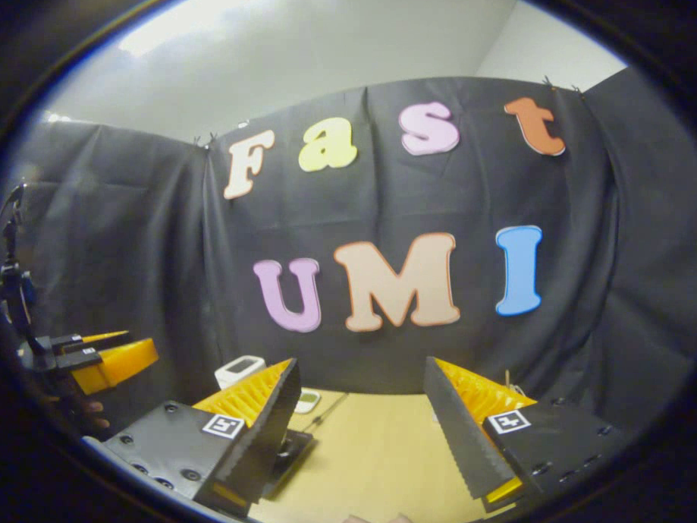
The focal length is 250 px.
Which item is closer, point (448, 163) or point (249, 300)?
point (448, 163)

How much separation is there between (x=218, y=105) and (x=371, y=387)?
2047 millimetres

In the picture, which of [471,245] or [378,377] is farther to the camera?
[378,377]

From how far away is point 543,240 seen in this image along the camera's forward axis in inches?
23.73

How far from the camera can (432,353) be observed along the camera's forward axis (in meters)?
0.74

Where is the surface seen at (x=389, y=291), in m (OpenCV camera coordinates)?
(0.131, 0.108, 0.767)

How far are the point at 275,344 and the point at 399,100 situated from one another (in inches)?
47.58

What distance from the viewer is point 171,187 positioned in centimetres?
87.9

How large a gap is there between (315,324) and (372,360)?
257 mm

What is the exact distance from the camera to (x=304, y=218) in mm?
852

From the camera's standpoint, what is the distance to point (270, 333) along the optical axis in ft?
2.99

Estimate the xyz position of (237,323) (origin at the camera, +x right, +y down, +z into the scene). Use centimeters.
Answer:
(-49.5, 30.8, 96.3)

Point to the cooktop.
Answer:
[296, 446]

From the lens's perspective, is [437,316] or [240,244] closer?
[437,316]

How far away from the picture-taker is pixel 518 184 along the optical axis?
0.62 metres

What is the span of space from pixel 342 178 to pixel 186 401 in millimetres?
1275

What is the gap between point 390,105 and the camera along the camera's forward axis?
74.5 cm

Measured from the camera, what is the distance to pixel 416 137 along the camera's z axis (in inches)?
28.67
